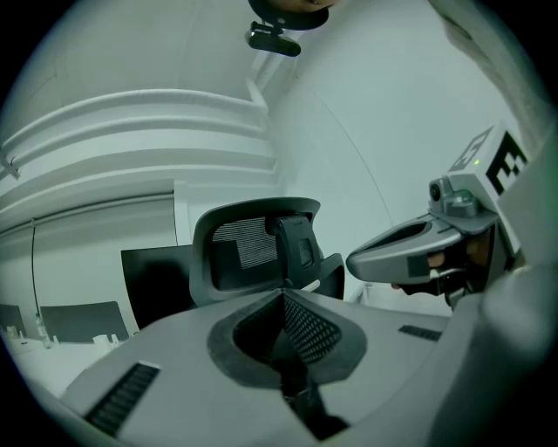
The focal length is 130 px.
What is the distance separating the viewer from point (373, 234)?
745mm

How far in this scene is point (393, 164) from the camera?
0.577 m

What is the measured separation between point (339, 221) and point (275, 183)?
0.734 meters

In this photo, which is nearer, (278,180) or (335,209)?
(335,209)

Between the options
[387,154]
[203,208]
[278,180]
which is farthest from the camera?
[278,180]

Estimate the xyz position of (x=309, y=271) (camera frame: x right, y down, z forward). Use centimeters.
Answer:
(4.3, 7.1, 18.4)

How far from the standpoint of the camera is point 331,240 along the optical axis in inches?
38.08

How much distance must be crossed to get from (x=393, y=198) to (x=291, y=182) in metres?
0.808

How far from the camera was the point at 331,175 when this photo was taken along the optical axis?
893 millimetres

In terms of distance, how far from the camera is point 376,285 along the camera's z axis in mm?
743

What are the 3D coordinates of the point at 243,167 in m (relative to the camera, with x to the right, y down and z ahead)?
(-0.325, -0.504, 1.107)

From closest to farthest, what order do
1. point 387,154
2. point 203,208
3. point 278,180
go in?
point 387,154 → point 203,208 → point 278,180

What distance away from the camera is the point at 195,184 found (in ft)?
2.868

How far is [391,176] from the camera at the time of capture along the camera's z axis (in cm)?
60.4

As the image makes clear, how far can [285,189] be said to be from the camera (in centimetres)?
121.9

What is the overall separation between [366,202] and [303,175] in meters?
0.542

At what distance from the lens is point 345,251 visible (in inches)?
35.25

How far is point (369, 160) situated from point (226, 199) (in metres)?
1.057

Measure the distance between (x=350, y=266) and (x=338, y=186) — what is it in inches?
35.22

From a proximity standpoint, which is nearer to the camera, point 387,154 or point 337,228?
point 387,154

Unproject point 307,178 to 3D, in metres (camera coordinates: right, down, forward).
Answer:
(0.226, -0.369, 1.042)

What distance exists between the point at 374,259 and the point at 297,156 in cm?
115.9
